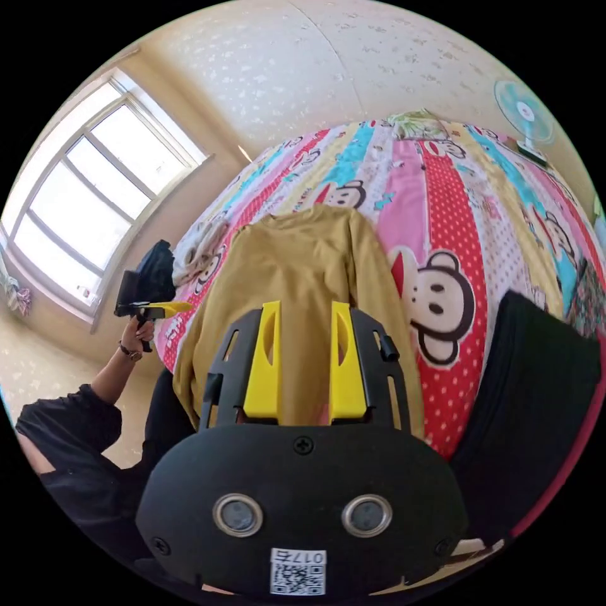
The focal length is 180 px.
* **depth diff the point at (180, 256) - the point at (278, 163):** -0.213 m
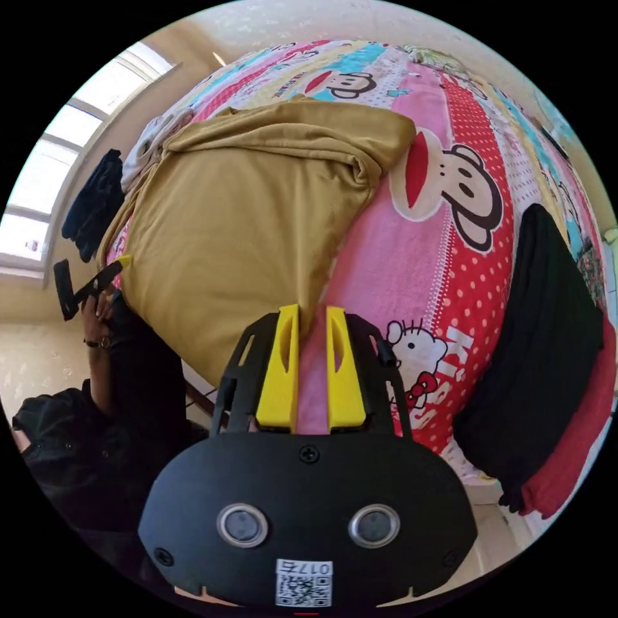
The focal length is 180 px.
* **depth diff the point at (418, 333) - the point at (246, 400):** 0.080 m
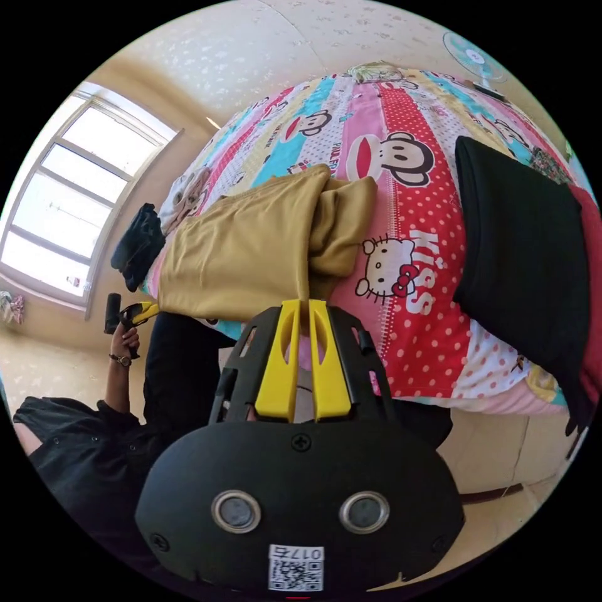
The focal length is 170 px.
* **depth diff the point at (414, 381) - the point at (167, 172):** -0.809 m
